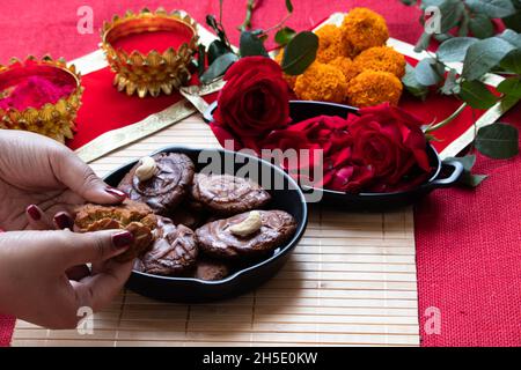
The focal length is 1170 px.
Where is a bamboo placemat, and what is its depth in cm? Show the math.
Pixel: (287, 306)
Endpoints: (16, 324), (412, 275)
Apparent span = sqrt((412 - 16)^2 + (324 - 275)^2) = 399 px
Actual span ≈ 30.4 cm
Distance = focal length * actual span / apparent span = 1170 * 30.4 / 399 = 89.1 cm
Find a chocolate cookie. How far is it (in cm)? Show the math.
Pixel: (246, 234)
Endpoints: (199, 243), (295, 224)
Apparent span = sqrt((295 - 199)^2 + (243 - 224)^2) = 98 px
Actual span ≈ 7.3 cm
Distance = focal length * actual span / apparent span = 1170 * 7.3 / 98 = 87.2 cm
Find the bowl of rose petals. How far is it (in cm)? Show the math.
Pixel: (328, 142)
Endpoints: (219, 98), (453, 184)
Apparent span = sqrt((453 - 219)^2 + (184 - 98)^2) = 249 px
Actual span ≈ 20.4 cm
Distance = focal length * actual span / apparent span = 1170 * 20.4 / 249 = 95.9 cm
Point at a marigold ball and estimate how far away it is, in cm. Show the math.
Pixel: (374, 89)
Endpoints: (347, 91), (402, 87)
Apparent span = sqrt((402 - 347)^2 + (91 - 87)^2) = 55 px
Actual span ≈ 4.9 cm
Distance = focal length * actual span / apparent span = 1170 * 4.9 / 55 = 104.2 cm
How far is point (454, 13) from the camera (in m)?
1.102
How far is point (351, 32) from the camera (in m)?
1.086
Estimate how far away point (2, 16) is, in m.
1.230
